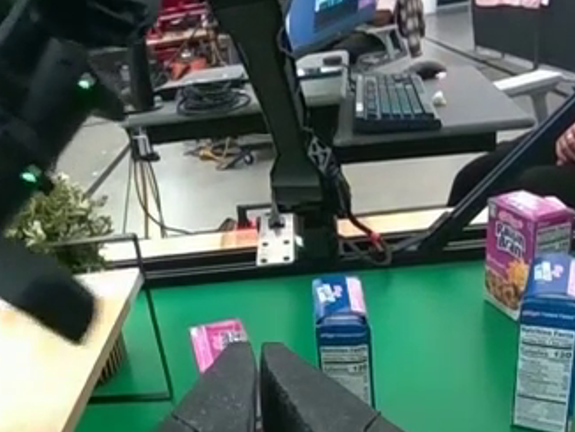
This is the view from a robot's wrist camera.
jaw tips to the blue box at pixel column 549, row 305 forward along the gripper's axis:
10.9 in
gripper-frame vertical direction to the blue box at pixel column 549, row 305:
down
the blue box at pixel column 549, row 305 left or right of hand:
right
